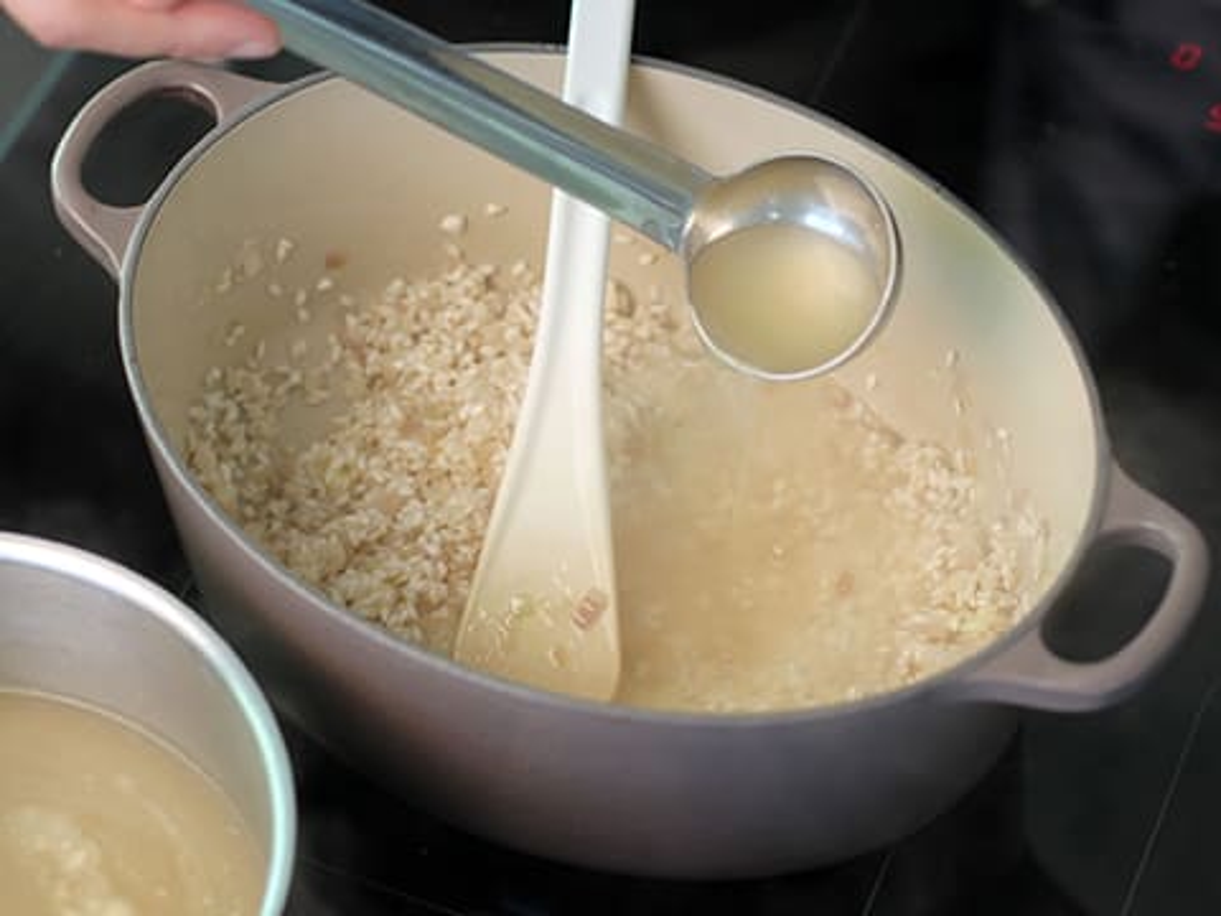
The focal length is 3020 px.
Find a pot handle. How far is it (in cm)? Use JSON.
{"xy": [1138, 652], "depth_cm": 81.7}
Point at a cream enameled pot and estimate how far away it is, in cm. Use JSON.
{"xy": [563, 741], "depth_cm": 81.9}
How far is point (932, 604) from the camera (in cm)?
96.8
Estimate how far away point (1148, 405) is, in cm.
101.9
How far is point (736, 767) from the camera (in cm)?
82.1
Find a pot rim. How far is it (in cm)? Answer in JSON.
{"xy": [563, 700], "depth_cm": 80.1}
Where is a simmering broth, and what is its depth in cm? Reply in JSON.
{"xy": [690, 487], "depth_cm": 100.0}
